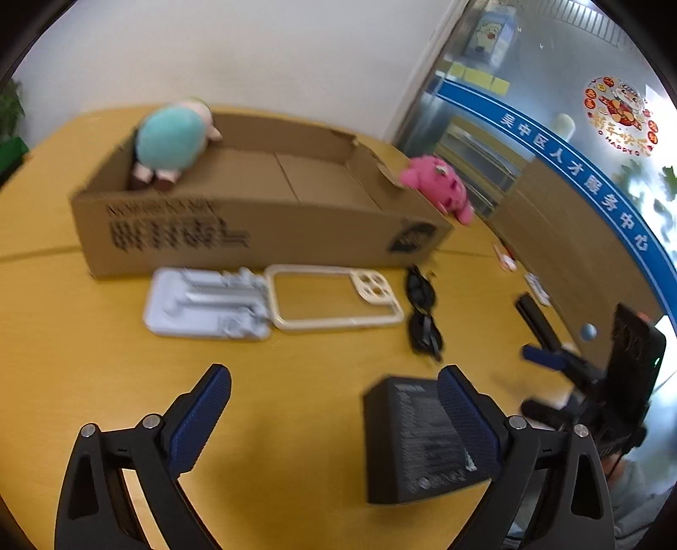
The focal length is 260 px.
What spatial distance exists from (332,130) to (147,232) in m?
0.468

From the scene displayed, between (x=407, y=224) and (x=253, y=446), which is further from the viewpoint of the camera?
(x=407, y=224)

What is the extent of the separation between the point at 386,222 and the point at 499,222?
76.3 centimetres

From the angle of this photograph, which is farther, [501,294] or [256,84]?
[256,84]

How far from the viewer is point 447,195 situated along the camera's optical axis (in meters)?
0.593

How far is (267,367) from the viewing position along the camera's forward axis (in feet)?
0.688

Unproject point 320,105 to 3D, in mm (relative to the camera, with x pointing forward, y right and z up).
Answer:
(862, -57, 758)

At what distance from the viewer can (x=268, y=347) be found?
22.2 centimetres

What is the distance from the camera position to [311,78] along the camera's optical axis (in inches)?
29.49

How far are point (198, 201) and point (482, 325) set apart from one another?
1.387ft

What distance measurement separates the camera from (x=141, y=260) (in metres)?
0.192

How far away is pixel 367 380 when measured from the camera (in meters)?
0.237

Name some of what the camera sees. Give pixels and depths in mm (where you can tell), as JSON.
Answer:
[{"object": "carton", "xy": [253, 236], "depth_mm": 232}, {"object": "grey stand", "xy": [207, 305], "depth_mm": 201}, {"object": "yellow table", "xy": [63, 338]}, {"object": "phone case", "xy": [334, 300], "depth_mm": 286}, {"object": "teal plush", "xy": [169, 140], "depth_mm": 241}, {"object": "black box", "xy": [418, 444], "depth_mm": 162}]

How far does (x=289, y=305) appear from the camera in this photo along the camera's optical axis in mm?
259

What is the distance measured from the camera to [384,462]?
16.1 cm

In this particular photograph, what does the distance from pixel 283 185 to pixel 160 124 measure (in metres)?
0.227

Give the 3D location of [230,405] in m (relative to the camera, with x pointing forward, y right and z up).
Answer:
(0.176, -0.080, -0.087)

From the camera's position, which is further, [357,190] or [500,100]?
[500,100]
